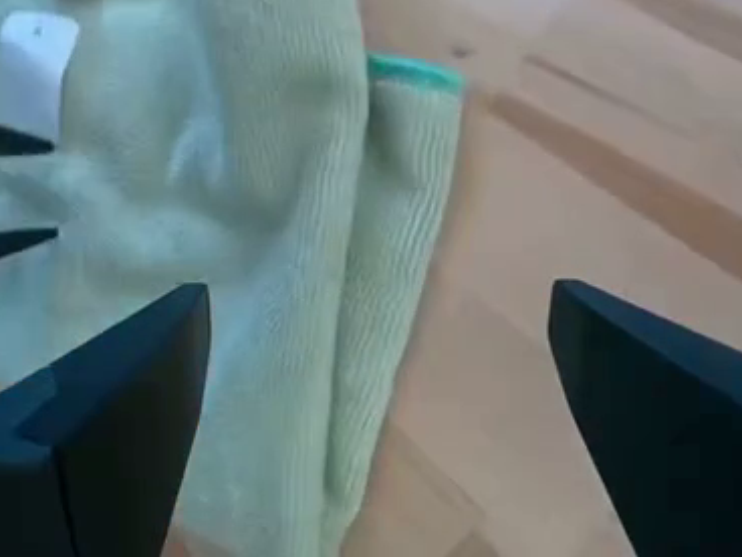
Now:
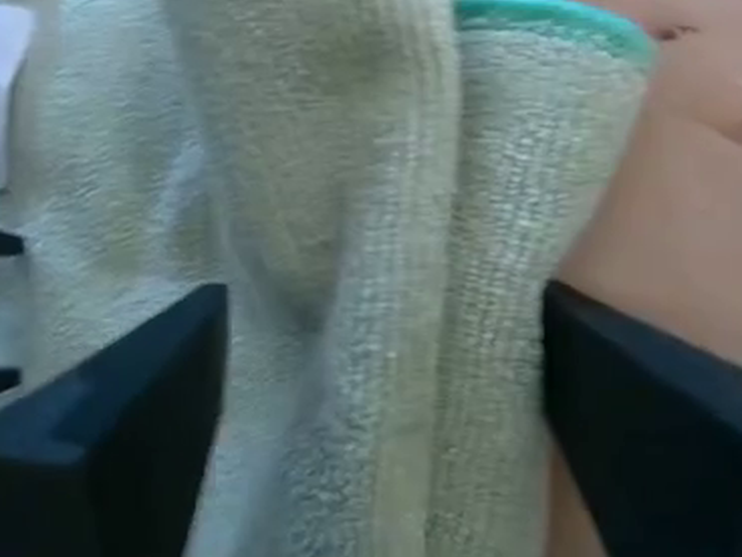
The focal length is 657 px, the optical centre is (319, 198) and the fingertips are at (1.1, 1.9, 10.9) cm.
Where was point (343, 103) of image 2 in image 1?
[306, 113]
